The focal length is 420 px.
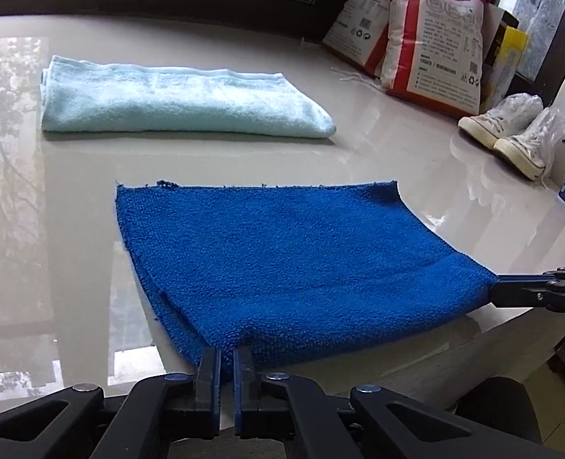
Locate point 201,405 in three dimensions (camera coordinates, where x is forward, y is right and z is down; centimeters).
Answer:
(9.1, -1.8, 4.1)

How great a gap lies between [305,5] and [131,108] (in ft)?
2.767

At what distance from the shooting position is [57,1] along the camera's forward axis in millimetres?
705

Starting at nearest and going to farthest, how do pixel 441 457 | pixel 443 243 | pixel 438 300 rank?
1. pixel 441 457
2. pixel 438 300
3. pixel 443 243

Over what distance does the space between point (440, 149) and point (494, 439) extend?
61.4 cm

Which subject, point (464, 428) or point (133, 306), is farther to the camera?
point (133, 306)

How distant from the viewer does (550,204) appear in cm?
64.2

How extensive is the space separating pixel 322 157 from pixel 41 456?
0.408 meters

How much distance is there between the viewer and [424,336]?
0.260 m

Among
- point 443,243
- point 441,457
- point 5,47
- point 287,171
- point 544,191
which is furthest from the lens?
point 544,191

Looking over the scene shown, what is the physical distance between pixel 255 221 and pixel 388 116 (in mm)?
466

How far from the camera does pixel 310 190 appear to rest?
1.160 feet

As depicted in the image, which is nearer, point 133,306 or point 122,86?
point 133,306

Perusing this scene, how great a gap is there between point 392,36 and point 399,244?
636 millimetres

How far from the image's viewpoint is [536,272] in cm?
40.4

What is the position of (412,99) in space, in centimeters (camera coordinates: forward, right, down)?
(80.2, 26.8, -26.3)

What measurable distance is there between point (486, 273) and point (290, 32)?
0.940 metres

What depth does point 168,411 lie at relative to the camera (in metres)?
0.087

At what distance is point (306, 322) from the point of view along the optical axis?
198 millimetres

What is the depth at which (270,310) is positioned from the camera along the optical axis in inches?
7.99

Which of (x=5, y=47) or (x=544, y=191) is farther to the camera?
(x=544, y=191)

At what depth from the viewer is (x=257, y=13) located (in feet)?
3.155

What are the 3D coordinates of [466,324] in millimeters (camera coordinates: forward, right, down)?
(286, 139, 68)
